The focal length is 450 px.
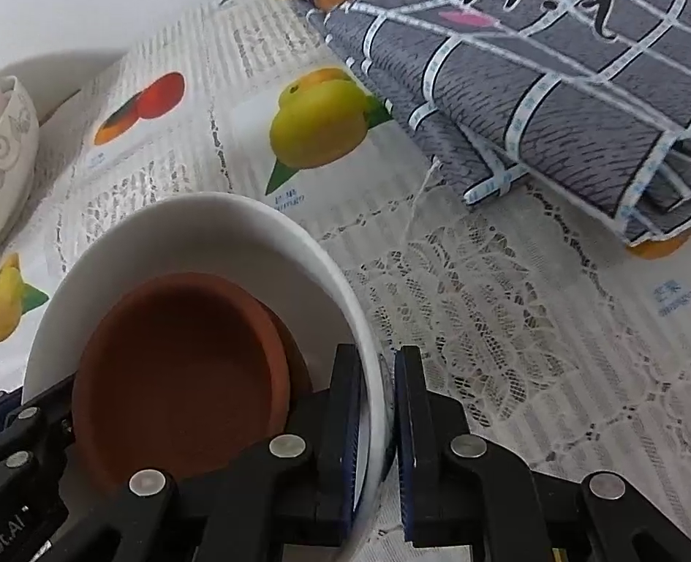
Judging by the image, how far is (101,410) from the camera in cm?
11.4

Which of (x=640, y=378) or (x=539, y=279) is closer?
(x=640, y=378)

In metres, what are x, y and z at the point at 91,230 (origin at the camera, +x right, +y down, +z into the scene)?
(-0.155, -0.028, 0.242)

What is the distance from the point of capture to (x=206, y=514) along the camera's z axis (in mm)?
68

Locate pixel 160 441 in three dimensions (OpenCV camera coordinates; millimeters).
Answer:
(-52, 46, 114)

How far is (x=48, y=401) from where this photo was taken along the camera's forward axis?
0.114 meters

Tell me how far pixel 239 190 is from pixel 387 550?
177 mm

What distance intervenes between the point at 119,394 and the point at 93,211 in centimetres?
17.6

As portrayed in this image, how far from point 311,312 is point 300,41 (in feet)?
0.719

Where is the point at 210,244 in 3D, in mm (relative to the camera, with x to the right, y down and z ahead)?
(-40, -10, 131)

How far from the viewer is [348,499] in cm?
7.2

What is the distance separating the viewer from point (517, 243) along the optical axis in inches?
6.40

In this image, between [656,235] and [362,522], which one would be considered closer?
[362,522]

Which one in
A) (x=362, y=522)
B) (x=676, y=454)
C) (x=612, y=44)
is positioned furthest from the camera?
(x=612, y=44)

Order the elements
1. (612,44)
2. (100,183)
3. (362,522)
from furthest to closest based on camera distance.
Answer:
1. (100,183)
2. (612,44)
3. (362,522)

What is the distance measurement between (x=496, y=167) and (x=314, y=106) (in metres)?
0.108

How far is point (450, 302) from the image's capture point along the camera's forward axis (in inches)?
6.47

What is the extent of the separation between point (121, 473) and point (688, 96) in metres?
0.234

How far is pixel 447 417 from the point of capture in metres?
0.089

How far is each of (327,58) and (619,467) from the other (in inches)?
9.93

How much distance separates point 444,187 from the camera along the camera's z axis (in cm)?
18.6

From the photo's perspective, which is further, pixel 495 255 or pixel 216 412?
pixel 495 255

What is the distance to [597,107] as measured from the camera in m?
0.110
